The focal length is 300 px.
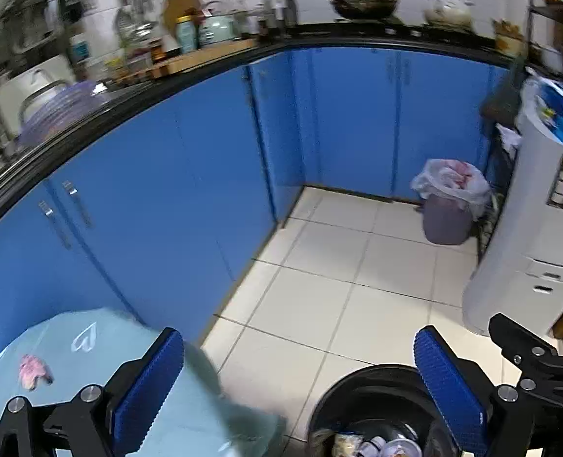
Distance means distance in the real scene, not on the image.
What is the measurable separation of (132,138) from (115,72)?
578mm

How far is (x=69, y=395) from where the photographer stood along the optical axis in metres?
0.260

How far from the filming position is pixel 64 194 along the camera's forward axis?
0.466 meters

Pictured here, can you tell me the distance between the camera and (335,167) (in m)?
1.456

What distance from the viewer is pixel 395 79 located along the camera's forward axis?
104.4 centimetres

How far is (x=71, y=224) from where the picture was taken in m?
0.488

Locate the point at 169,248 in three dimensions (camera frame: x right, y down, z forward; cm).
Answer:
(-30.2, 4.8, 77.3)

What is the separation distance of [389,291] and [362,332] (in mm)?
207

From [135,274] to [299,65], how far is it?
105.9 centimetres

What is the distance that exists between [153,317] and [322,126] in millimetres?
1069

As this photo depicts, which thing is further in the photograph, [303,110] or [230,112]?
[303,110]

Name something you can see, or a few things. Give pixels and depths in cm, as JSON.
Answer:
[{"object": "tall white appliance", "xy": [553, 242], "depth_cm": 51.5}, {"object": "black bin", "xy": [385, 437], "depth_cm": 47.2}, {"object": "floor", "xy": [348, 281], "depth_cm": 110.5}]

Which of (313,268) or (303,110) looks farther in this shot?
(303,110)

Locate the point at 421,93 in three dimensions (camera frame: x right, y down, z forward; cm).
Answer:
(54.5, -55.3, 102.9)

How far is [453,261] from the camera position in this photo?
3.587 ft

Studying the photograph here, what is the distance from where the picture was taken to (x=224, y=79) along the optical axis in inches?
32.80

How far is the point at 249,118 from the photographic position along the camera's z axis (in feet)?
3.292

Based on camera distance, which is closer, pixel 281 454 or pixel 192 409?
pixel 192 409
